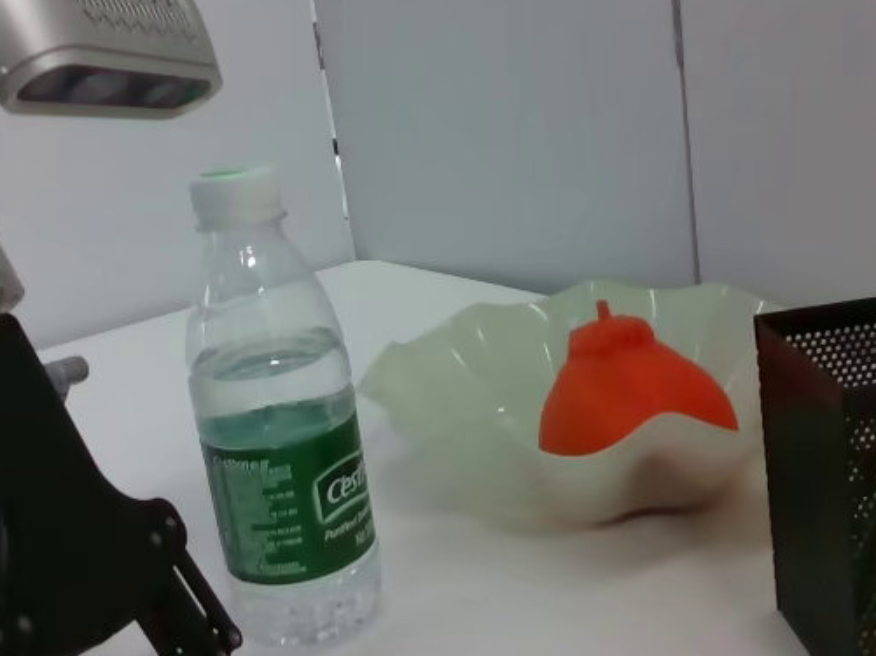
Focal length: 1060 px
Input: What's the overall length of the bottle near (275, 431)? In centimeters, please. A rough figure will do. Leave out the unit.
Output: 18
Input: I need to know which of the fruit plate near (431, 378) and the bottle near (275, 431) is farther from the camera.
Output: fruit plate
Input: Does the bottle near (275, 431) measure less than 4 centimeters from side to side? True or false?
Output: false
